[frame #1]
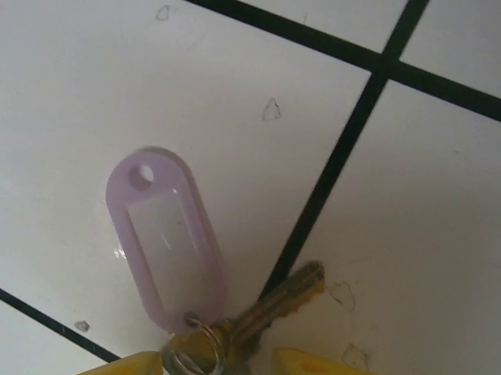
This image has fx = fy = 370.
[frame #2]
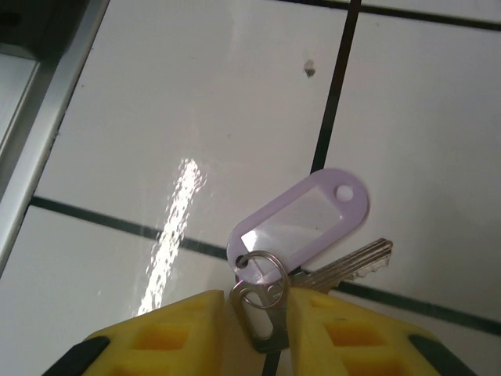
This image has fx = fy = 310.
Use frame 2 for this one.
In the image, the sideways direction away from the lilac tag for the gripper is left.
